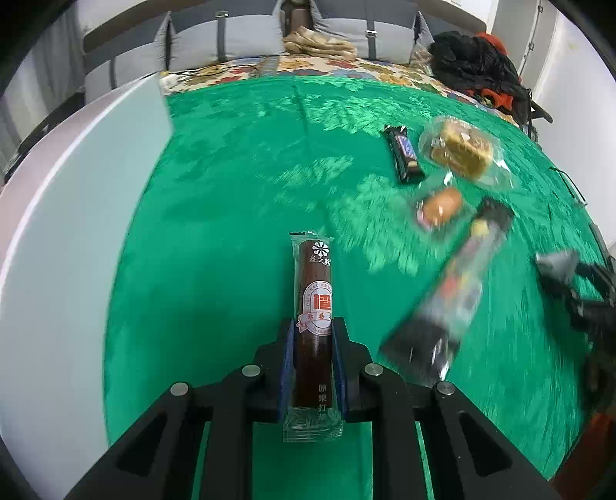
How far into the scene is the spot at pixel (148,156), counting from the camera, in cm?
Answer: 19.5 cm
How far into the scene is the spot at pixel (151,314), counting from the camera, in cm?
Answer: 13.7 cm
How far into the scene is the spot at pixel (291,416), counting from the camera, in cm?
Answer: 9.1 cm
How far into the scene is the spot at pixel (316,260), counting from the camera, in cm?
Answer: 12.8 cm
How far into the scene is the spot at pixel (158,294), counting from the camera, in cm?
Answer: 14.5 cm
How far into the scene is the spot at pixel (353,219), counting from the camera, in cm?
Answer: 18.4 cm
